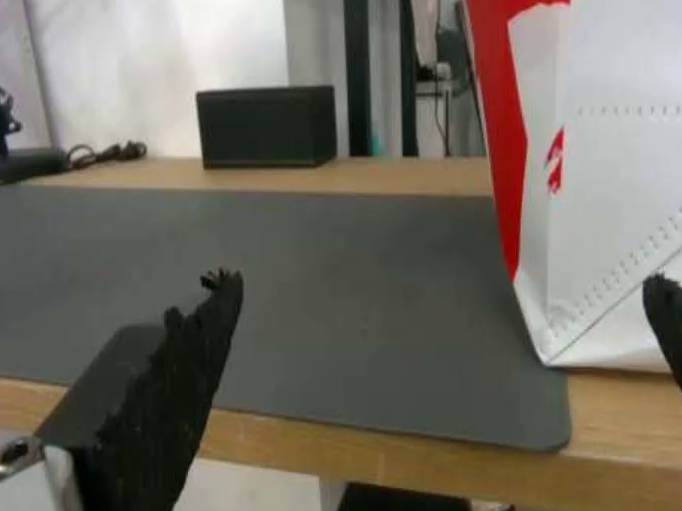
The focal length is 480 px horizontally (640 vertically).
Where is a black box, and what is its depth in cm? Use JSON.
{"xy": [255, 126], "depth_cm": 78.1}
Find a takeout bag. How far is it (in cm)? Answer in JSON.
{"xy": [679, 82], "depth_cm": 20.7}
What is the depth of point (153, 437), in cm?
8.7
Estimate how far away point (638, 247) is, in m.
0.23
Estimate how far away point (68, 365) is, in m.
0.29
